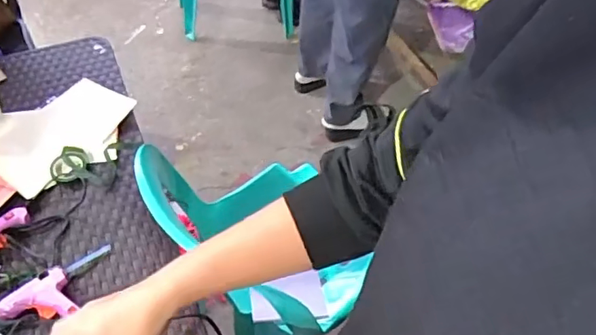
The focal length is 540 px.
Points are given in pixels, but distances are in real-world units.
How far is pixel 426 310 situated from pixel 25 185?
764 millimetres

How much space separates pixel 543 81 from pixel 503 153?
3.2cm

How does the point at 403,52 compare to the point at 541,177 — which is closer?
the point at 541,177

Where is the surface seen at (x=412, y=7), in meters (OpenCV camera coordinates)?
(0.492, -0.709, 2.489)

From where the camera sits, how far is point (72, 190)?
2.743 feet

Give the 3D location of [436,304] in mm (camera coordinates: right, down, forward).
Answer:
(56, 57, 239)

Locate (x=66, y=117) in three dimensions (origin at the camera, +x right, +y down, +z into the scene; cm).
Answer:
(-42.5, -9.2, 94.1)

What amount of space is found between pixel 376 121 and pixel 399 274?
163.3 cm

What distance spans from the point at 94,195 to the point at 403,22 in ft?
6.398

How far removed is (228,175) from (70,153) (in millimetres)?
952

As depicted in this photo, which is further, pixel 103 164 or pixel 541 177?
pixel 103 164

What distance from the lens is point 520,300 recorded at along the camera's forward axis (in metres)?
0.218

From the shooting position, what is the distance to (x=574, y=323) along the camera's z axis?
0.662 ft

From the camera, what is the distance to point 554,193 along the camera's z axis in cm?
22.3

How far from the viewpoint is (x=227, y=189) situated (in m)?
1.794

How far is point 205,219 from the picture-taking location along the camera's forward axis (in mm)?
1163

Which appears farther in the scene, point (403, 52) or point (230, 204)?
point (403, 52)

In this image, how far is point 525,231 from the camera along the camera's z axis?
0.741 ft

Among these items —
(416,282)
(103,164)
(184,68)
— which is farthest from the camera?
(184,68)

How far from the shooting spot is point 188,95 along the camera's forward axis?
1974mm

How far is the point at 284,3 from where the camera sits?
2158 mm

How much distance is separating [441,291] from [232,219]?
0.981m

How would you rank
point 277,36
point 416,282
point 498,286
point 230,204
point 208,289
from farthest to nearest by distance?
point 277,36 > point 230,204 > point 208,289 > point 416,282 > point 498,286
